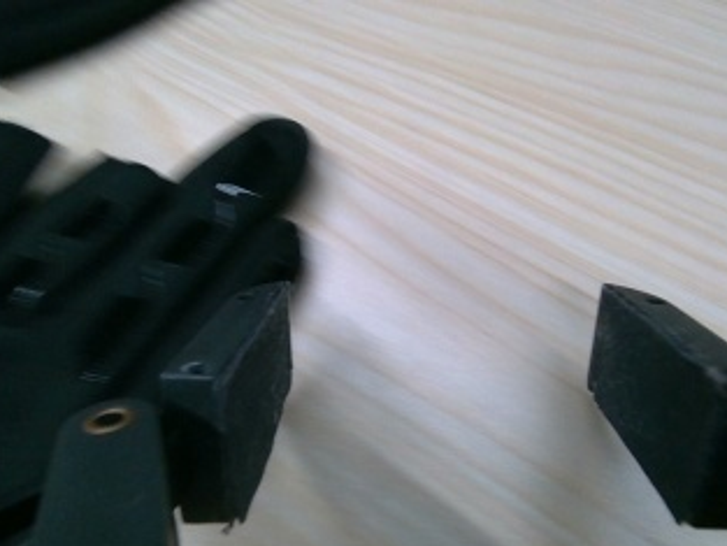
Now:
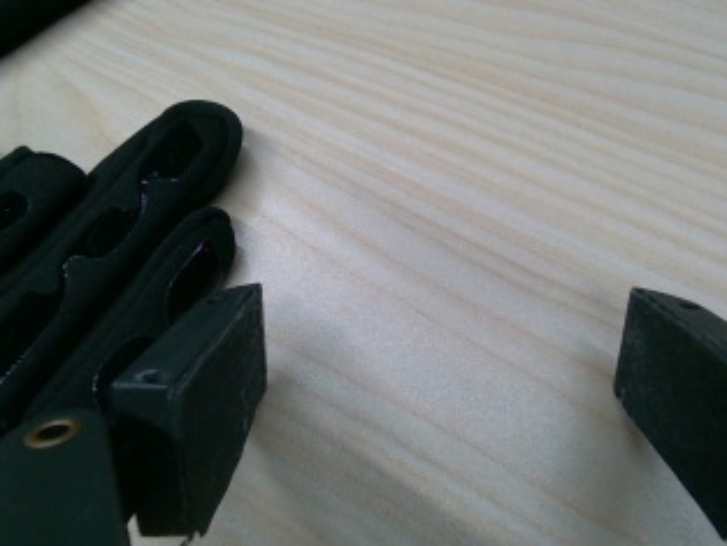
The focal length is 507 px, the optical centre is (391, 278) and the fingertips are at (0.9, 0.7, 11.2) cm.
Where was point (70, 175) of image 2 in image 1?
[152, 184]
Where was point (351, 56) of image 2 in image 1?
[413, 77]
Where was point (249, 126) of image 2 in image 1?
[316, 142]
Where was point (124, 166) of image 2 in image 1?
[203, 177]
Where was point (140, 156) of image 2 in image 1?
[218, 168]
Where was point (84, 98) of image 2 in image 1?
[160, 109]
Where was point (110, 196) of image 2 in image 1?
[190, 205]
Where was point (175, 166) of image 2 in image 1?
[250, 178]
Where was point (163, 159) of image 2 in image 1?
[240, 171]
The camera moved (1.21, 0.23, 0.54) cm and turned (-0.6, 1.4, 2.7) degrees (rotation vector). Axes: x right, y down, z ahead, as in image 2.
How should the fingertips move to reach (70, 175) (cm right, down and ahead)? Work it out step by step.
In image 1: (152, 184)
Lens distortion: small
Without the rotation = (152, 184) rotated by (0.6, -1.4, -2.7) degrees = (132, 189)
Parallax in x = 132 − 70 = 62 px
Pixels from centre = 132 − 391 = -259 px
Depth = (focal length × move right − pixels from centre × move ahead) ÷ parallax = (507 × 1.21 − (-259) × 0.54) ÷ 62 = (613.47 − (-139.86)) ÷ 62 = 753.33 ÷ 62 = 12.2 cm
Right of the camera = (x − centre x) × depth ÷ focal length = (70 − 391) × 12.2 ÷ 507 = -7.7 cm
Down from the camera = (y − centre y) × depth ÷ focal length = (175 − 278) × 12.2 ÷ 507 = -2.5 cm
Offset = (right, down, depth) − fingertips = (-7.7, -2.5, 12.2) − (0.9, 0.7, 11.2) = (-8.6, -3.2, 1.0) cm
If I closed now, would that point be between the fingertips? no
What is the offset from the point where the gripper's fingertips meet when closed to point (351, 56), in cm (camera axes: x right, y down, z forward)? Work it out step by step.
In image 1: (413, 77)
Lens distortion: small
Without the rotation = (413, 77) rotated by (0.6, -1.4, -2.7) degrees = (391, 70)
Parallax in x = 391 − 351 = 40 px
Pixels from centre = 391 − 391 = 0 px
Depth = (focal length × move right − pixels from centre × move ahead) ÷ parallax = (507 × 1.21 − 0 × 0.54) ÷ 40 = (613.47 − 0) ÷ 40 = 613.47 ÷ 40 = 15.3 cm
Right of the camera = (x − centre x) × depth ÷ focal length = (351 − 391) × 15.3 ÷ 507 = -1.2 cm
Down from the camera = (y − centre y) × depth ÷ focal length = (56 − 278) × 15.3 ÷ 507 = -6.7 cm
Offset = (right, down, depth) − fingertips = (-1.2, -6.7, 15.3) − (0.9, 0.7, 11.2) = (-2.1, -7.4, 4.1) cm
If I closed now, would that point be between the fingertips? no
